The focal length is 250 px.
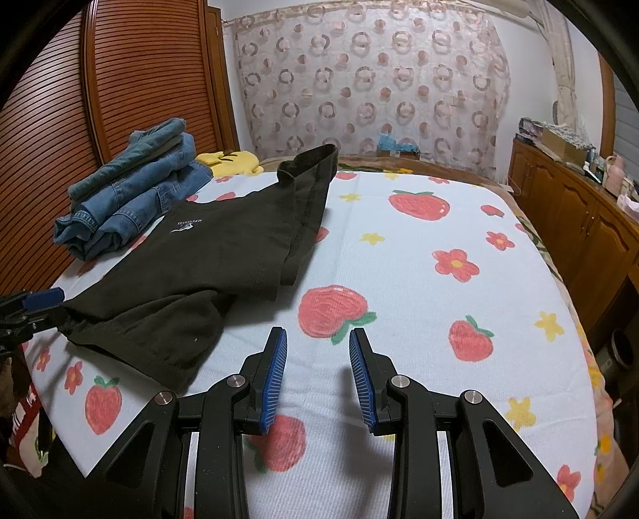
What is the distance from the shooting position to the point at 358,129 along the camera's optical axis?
1725 mm

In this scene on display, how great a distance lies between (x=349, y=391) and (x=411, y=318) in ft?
0.229

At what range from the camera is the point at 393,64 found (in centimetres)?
128.8

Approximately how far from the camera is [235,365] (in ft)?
0.511

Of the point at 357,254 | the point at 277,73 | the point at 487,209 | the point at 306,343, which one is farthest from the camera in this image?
the point at 277,73

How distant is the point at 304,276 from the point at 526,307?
0.205 meters

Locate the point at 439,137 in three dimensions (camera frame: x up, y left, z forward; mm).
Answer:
(1041, -944, 1542)

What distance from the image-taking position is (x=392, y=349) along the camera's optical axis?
0.153 m

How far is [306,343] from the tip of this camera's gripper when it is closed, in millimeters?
40

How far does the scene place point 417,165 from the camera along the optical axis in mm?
1191

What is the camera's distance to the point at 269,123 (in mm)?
1858

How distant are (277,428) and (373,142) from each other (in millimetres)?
2049

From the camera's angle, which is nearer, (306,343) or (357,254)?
(306,343)

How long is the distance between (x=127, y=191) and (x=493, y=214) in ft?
1.717

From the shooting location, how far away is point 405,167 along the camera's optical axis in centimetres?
118.2

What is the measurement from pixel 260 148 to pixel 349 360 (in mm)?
2300

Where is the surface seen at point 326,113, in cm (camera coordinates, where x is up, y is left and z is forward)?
(127.5, -7.1, 169.7)

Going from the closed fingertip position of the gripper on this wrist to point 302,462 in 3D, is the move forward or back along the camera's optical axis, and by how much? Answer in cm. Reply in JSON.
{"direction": "back", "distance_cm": 2.4}

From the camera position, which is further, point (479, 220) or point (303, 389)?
point (479, 220)

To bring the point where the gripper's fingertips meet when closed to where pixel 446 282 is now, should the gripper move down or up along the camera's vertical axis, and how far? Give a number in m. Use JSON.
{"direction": "up", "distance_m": 0.028}

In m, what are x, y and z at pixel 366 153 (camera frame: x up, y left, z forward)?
(0.969, -0.403, 1.834)

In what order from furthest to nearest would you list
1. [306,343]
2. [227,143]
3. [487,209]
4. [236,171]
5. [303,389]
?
[227,143] > [236,171] > [487,209] > [306,343] > [303,389]

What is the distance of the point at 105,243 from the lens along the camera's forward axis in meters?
0.266

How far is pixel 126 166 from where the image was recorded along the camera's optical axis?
259 mm

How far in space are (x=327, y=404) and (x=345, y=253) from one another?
0.147 m

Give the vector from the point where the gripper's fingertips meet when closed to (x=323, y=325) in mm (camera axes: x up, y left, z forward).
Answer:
(-1, -3, 47)
